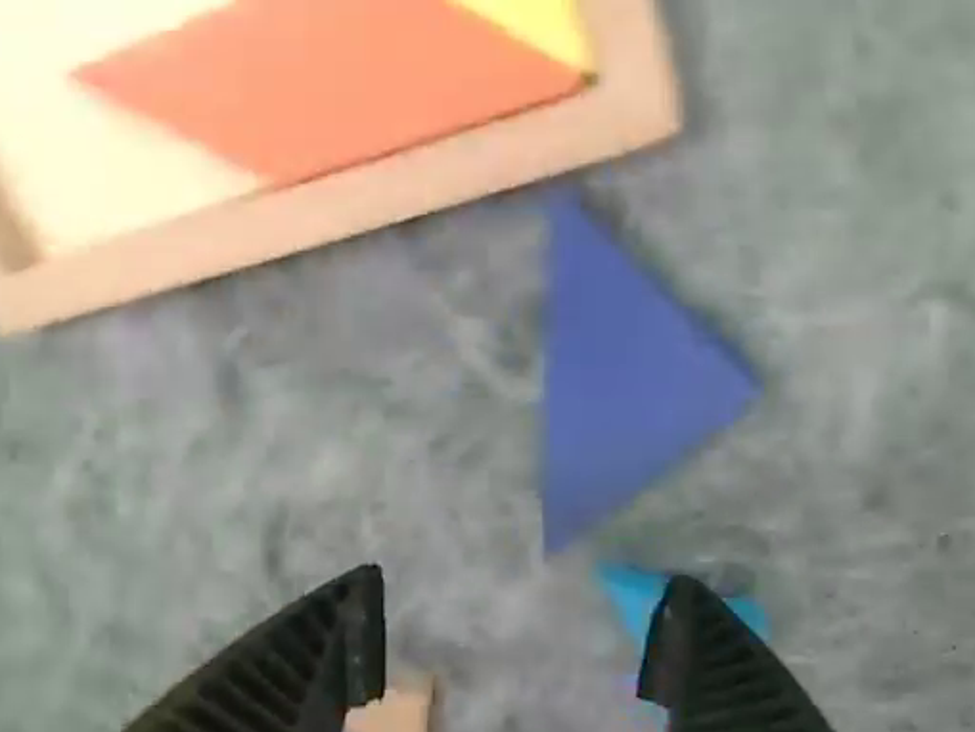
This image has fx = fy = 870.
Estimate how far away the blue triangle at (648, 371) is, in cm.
14.4
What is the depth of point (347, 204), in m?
0.137
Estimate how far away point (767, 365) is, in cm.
14.8
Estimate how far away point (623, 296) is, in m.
0.143
